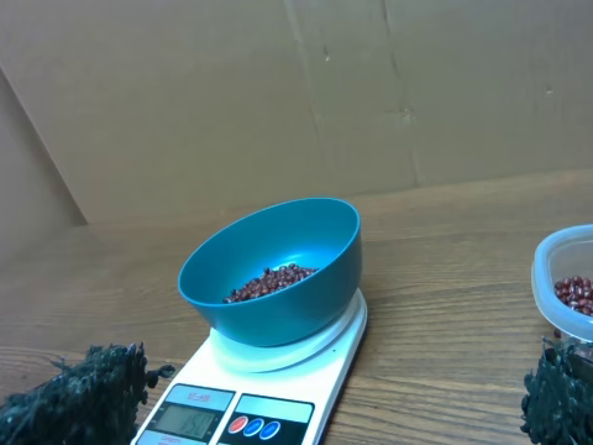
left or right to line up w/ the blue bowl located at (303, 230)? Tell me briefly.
Should be left.
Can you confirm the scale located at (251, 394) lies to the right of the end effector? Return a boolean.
false
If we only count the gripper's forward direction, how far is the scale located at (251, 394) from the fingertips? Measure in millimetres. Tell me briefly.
Approx. 159 mm.
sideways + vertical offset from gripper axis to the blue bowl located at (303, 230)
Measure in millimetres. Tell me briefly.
Move the gripper 44 mm left and 117 mm down.
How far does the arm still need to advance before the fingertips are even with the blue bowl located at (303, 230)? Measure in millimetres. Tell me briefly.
315 mm.
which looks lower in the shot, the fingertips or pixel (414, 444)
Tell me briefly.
Pixel (414, 444) is lower in the shot.
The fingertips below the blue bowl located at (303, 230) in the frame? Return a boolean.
True.
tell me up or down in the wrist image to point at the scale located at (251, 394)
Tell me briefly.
Down from the camera's view.
